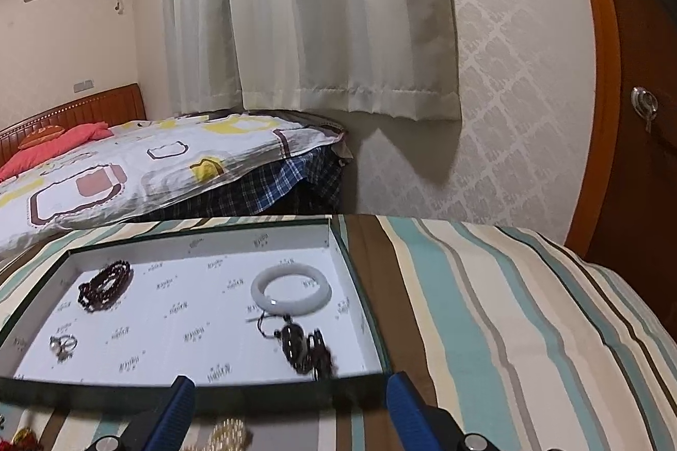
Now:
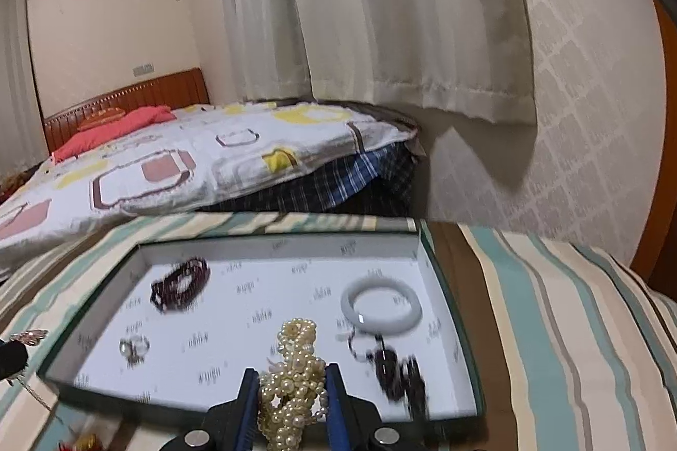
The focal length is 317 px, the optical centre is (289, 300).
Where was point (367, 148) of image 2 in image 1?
[293, 153]
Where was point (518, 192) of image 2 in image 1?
[445, 186]
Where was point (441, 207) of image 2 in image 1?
[369, 207]
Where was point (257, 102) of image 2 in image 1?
[191, 116]
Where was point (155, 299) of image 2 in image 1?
[82, 300]
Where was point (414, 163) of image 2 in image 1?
[341, 166]
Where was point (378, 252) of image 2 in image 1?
[290, 242]
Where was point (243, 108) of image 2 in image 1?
[177, 122]
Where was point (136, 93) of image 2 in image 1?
[75, 110]
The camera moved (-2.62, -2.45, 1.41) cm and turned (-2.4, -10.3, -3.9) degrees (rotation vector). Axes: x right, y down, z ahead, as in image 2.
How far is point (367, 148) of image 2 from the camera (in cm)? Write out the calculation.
In image 1: (293, 153)
Lens distortion: too large to triangulate
Depth by eye ≈ 76.8 cm
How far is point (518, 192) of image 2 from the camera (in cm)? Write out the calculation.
In image 1: (445, 186)
Lens distortion: too large to triangulate
Depth by eye ≈ 61.9 cm
